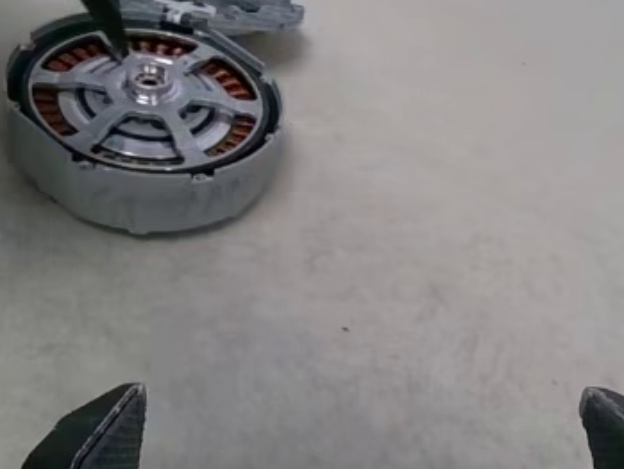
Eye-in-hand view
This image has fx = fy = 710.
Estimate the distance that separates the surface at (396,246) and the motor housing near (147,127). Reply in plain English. Straight-line distance, the surface at (396,246) to the motor housing near (147,127): 9 centimetres.
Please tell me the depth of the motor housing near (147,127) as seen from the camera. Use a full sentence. The camera's distance to the motor housing near (147,127) comes out to 23 centimetres.
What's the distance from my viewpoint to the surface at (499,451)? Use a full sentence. The depth of the surface at (499,451) is 19 centimetres.
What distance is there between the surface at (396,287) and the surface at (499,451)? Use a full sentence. In the real scene, the surface at (396,287) and the surface at (499,451) are separated by 6 centimetres, point to point.
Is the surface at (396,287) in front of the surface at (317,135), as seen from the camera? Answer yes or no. Yes
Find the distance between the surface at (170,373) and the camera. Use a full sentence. Measured from the camera, the surface at (170,373) is 18 centimetres away.
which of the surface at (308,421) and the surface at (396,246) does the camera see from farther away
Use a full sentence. Ranking the surface at (308,421) and the surface at (396,246) by depth, the farther comes out as the surface at (396,246).
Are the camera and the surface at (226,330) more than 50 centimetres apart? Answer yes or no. No
